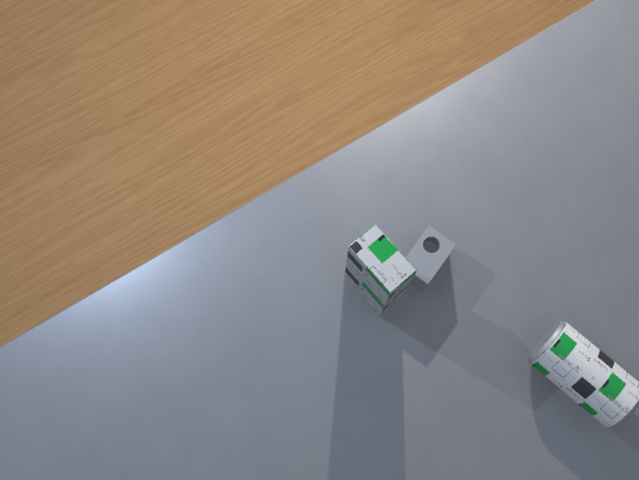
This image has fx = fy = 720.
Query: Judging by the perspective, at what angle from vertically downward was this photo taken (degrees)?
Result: 15
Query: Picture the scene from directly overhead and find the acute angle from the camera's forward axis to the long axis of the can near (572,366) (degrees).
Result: 47
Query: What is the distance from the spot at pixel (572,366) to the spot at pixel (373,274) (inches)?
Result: 11
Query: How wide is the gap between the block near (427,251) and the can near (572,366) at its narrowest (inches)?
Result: 6
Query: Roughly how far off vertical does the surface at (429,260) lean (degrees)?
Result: 90
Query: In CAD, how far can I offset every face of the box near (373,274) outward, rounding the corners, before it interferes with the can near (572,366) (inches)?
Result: 7
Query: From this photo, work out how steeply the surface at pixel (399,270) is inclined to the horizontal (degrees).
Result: 0
